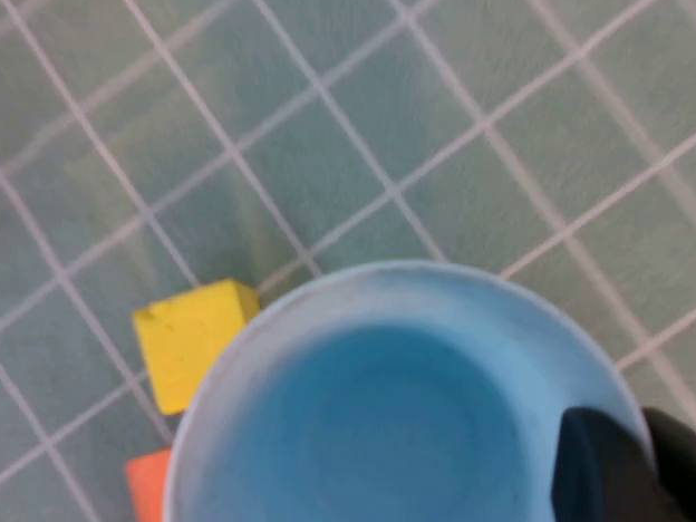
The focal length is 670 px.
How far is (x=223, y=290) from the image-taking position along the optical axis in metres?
0.217

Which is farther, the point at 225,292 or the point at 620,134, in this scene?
the point at 620,134

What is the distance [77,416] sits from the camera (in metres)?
0.256

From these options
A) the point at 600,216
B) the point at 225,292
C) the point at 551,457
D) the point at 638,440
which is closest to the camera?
the point at 638,440

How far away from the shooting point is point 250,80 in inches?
10.40

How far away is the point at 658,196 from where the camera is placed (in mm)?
242

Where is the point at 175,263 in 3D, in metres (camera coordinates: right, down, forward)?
(-0.067, 0.001, 0.260)

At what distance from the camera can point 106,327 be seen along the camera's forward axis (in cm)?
26.0

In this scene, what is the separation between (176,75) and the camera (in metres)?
0.268

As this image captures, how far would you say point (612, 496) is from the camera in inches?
3.29

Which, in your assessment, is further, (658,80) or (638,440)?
(658,80)

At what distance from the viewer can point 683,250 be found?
240 mm

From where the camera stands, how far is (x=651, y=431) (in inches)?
4.05

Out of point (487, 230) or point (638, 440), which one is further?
point (487, 230)

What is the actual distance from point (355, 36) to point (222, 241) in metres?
0.094

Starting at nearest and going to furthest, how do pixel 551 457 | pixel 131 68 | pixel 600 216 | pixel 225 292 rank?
1. pixel 551 457
2. pixel 225 292
3. pixel 600 216
4. pixel 131 68

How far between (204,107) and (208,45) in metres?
0.025

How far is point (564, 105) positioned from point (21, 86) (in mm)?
213

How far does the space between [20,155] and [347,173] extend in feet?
0.434

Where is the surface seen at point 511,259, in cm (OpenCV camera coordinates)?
(5.9, -0.1, 24.5)

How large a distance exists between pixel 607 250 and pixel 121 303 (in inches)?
7.17

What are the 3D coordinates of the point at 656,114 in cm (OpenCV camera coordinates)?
(11.0, -5.2, 24.5)
